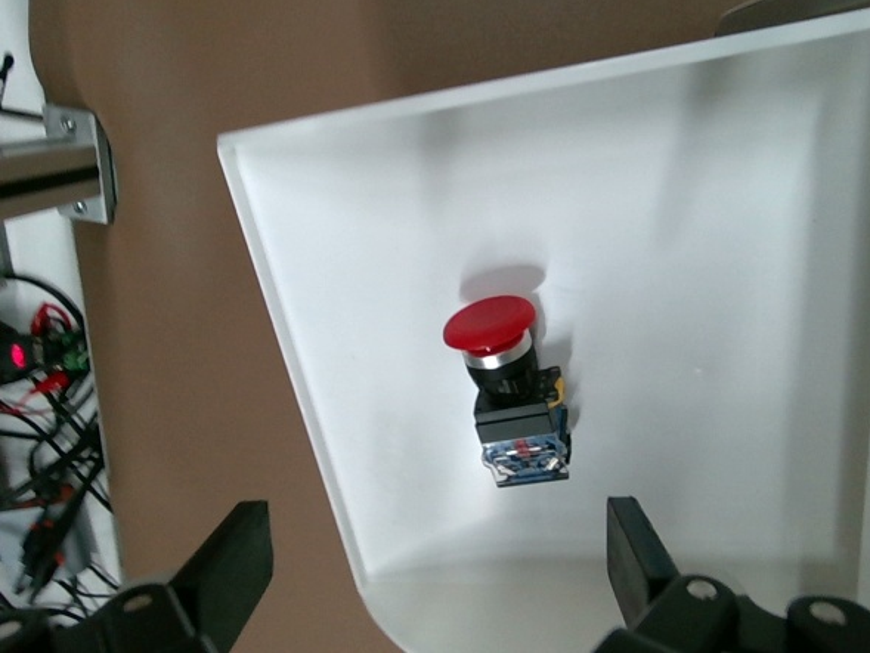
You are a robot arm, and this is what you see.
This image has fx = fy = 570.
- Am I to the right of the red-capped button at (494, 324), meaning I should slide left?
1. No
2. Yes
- 1
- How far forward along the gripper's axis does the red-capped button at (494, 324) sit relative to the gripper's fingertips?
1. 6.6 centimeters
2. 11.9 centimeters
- 1
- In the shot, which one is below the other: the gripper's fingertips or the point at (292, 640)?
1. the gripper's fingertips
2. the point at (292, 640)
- 2
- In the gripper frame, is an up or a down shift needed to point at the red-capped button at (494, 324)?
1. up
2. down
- 1
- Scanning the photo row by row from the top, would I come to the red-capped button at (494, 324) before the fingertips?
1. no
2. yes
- 2
